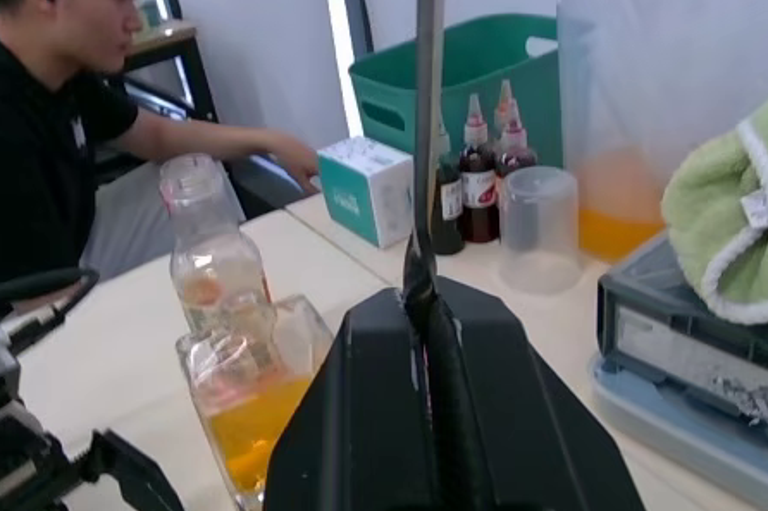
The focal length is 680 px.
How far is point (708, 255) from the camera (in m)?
0.35
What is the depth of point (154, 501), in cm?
36.4
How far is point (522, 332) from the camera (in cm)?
7.6
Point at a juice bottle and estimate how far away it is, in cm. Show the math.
Pixel: (477, 159)
Edges: (479, 104), (479, 241)
Size in pixels = 241 - 104 = 137 px
Real size ≈ 13.0 cm
Distance = focal length * real size / size in pixels = 680 * 13.0 / 137 = 64.5 cm
